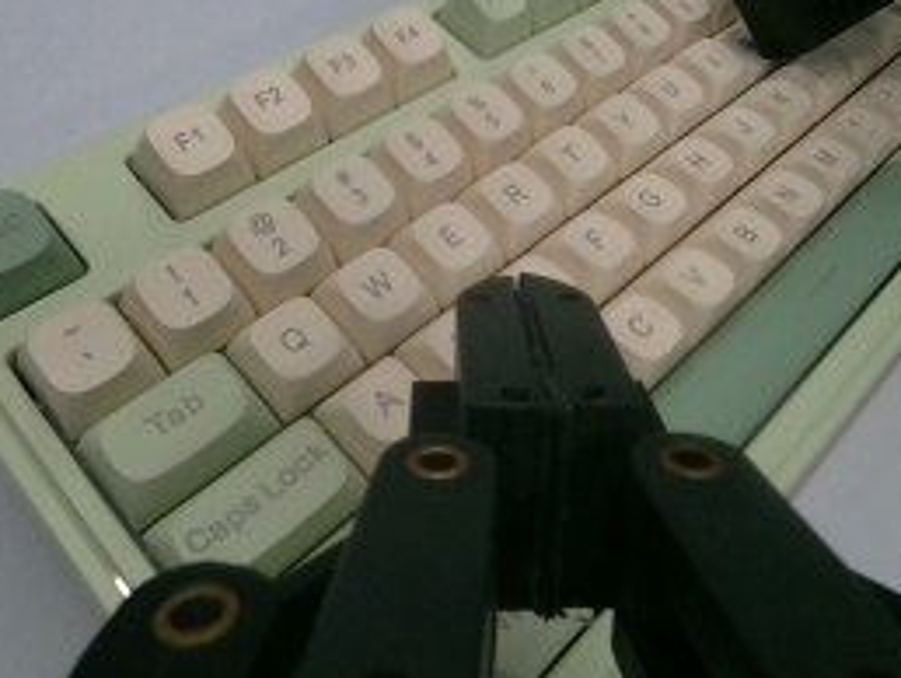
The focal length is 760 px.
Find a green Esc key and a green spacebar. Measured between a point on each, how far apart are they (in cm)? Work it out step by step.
Green Esc key: pixel (8, 256), depth ~ 12.7 cm
Green spacebar: pixel (717, 396), depth ~ 14.0 cm
Gap across the image ~ 12.7 cm
Depth gap = 14.0 - 12.7 = 1.3 cm
Straight-line distance = sqrt(gap across the image**2 + depth gap**2) = sqrt(12.7**2 + 1.3**2) = 12.8 cm
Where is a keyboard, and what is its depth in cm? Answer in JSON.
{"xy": [176, 302], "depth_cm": 13.0}
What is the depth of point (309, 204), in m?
0.15
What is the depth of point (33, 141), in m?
0.19
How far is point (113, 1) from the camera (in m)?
0.23
